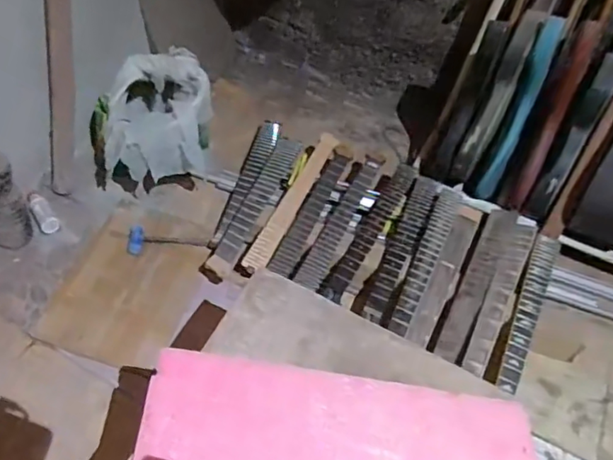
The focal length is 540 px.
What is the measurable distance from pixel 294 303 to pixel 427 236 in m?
0.654

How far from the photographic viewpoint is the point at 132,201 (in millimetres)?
1486

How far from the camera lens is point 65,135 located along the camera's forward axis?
4.614ft

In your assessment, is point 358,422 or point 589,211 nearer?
point 358,422

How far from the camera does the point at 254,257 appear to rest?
131.7 centimetres

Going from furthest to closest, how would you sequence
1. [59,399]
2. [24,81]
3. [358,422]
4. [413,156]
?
[413,156], [24,81], [59,399], [358,422]

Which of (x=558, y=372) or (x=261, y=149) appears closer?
(x=558, y=372)

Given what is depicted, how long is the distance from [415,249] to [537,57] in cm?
50.6

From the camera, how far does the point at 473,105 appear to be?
148.0 centimetres

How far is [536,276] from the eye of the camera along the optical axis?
4.789 feet

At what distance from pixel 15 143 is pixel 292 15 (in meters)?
1.047

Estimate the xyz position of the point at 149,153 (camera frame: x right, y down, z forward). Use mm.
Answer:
(-408, -194, 1332)

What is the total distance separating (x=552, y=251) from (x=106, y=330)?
111.9cm

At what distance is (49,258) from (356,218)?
80.6 cm

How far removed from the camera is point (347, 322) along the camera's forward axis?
0.870 meters

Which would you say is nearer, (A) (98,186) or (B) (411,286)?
(B) (411,286)

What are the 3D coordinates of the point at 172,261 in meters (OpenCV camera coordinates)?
(-0.352, 0.083, 1.343)

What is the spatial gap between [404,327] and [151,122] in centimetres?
78.4

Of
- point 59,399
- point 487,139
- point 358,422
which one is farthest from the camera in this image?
point 487,139

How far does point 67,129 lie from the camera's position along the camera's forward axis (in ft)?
4.600

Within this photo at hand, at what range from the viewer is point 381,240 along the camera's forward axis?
1.424 m

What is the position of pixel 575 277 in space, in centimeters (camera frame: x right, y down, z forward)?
(66.6, 13.1, 152.3)

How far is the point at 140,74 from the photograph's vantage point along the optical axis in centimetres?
134.8
